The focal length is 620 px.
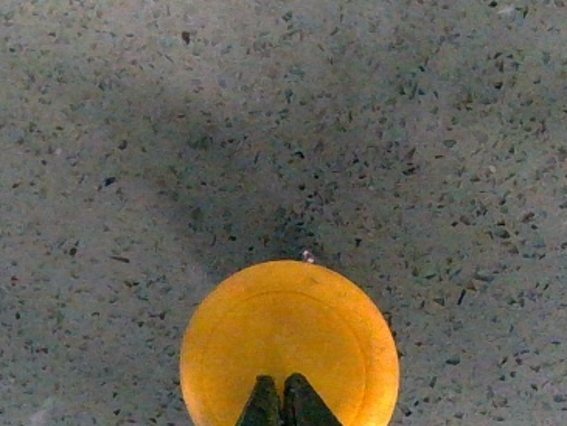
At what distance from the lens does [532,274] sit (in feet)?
0.556

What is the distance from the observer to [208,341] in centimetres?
10.5

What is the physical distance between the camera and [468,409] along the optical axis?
16.8cm

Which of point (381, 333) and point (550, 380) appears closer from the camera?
point (381, 333)

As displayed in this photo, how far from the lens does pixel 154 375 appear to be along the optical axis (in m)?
0.181

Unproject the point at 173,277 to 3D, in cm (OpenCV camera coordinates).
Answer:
(-3.3, 1.9, 18.3)

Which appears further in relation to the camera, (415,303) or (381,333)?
(415,303)

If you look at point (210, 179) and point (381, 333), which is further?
point (210, 179)

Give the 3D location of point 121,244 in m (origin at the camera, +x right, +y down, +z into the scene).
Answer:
(-0.050, 0.010, 0.187)

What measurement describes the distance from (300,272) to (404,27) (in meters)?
0.103

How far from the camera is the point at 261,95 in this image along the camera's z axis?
0.186 m

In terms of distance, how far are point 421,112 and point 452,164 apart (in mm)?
17

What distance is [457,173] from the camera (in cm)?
17.5

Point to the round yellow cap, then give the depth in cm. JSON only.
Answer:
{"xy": [288, 324], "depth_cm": 10.3}

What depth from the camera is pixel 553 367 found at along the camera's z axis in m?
0.166

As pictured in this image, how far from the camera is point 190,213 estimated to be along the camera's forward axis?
185 mm

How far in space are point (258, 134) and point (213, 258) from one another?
0.128 feet

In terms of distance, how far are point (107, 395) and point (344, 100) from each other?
4.45 inches
